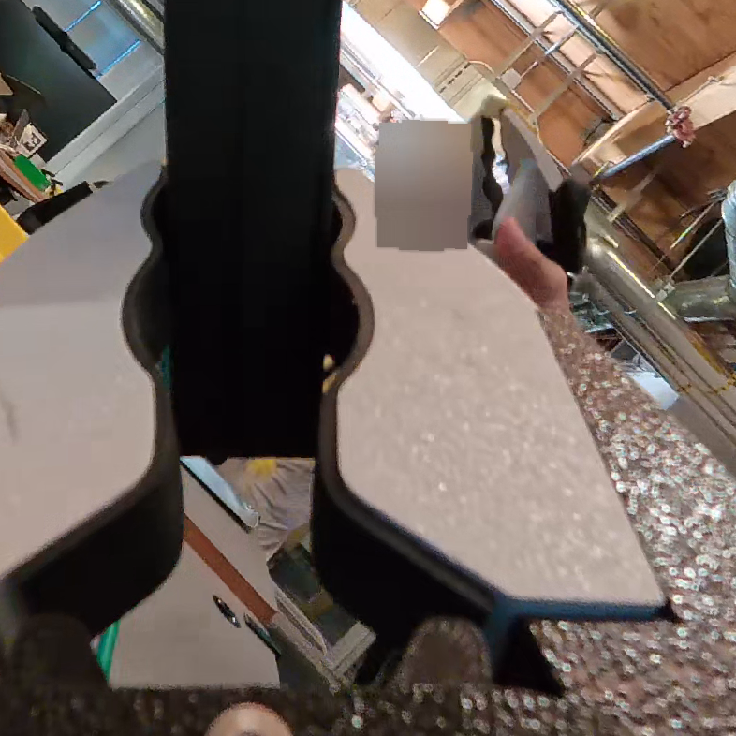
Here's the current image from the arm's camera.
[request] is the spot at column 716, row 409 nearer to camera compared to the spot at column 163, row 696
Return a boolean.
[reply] False
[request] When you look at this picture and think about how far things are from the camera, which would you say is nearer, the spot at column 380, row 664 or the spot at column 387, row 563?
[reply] The spot at column 387, row 563
